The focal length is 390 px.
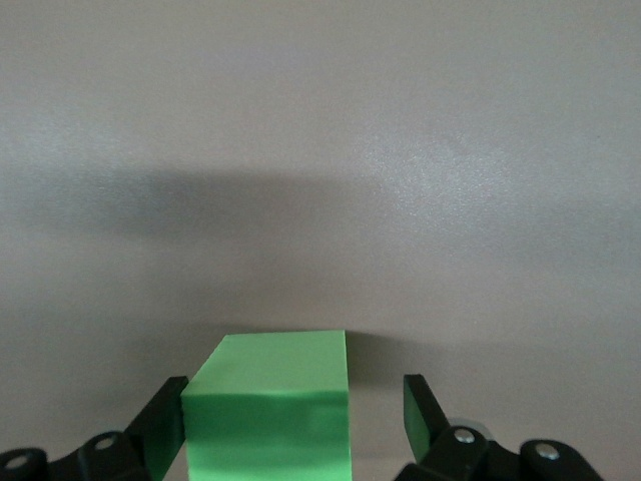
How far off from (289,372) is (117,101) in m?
0.148

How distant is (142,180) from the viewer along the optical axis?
0.614 ft

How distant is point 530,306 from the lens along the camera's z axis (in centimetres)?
19.0

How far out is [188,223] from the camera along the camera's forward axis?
18.9cm

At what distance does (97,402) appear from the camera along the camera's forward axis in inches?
7.91

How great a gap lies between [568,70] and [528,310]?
0.374ft

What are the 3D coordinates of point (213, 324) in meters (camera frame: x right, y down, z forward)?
(-0.055, 0.041, 0.195)

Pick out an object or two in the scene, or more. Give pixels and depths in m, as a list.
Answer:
- green block (270, 402): 0.133 m

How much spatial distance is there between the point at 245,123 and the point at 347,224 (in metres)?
0.068

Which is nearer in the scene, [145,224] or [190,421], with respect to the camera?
[190,421]

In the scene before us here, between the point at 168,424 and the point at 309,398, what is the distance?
48 millimetres

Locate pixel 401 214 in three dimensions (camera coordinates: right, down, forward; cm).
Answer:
(3.8, -1.3, 18.6)

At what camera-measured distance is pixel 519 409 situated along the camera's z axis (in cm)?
19.7

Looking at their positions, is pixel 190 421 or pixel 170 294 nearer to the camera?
pixel 190 421

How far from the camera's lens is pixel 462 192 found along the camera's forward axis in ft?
0.605

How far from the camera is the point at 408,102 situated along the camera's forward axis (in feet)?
0.590

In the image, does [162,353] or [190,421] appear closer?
[190,421]

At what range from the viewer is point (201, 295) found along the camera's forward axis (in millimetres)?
193
